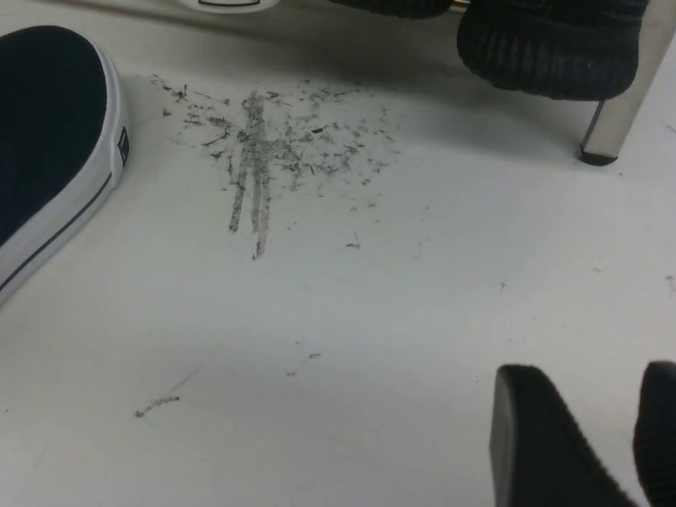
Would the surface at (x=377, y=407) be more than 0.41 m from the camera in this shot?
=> No.
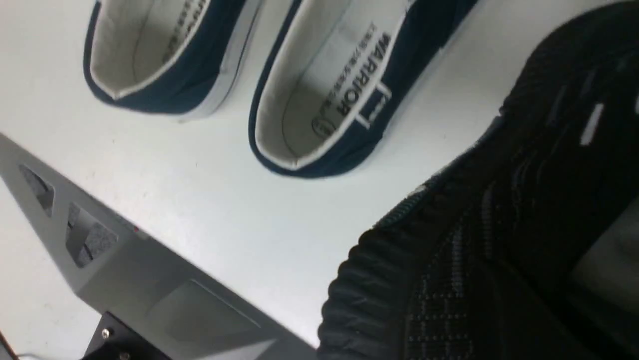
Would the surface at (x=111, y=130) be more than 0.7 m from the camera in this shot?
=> No.
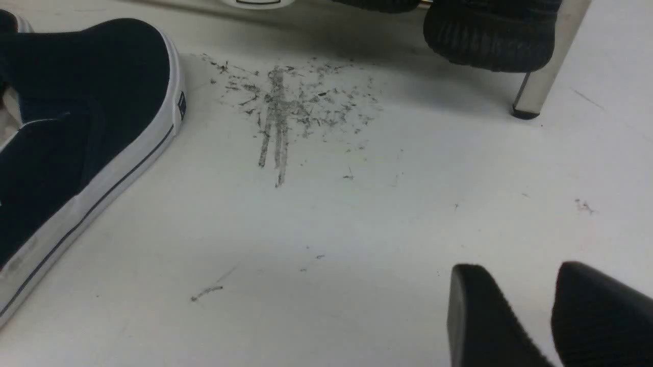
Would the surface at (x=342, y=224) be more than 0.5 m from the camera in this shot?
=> No.
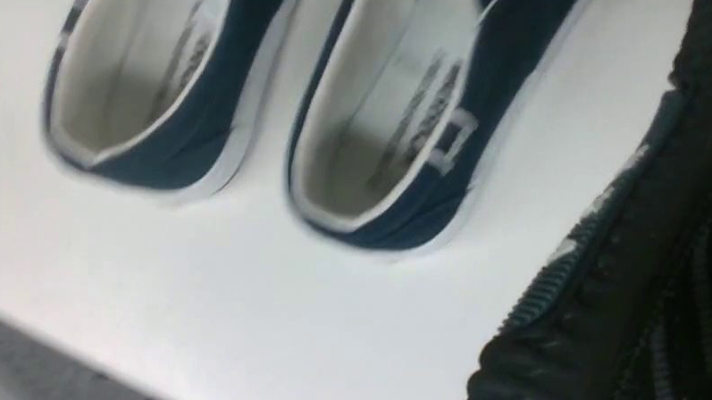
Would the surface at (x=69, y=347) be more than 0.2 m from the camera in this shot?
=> Yes.
